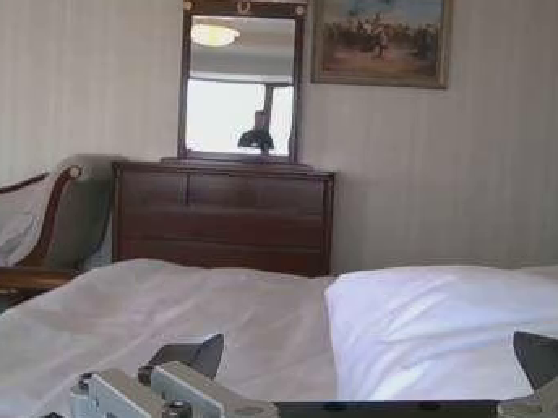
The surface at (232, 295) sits 1.47 m from the camera.
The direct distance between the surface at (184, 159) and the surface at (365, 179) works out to 1.05 m.
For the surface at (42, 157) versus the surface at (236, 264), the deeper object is the surface at (42, 157).
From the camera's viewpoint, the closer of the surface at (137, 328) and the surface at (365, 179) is the surface at (137, 328).
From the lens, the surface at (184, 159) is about 3.71 m away.
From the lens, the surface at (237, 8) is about 3.64 m away.
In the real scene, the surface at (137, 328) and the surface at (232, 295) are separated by 0.26 m, point to point.
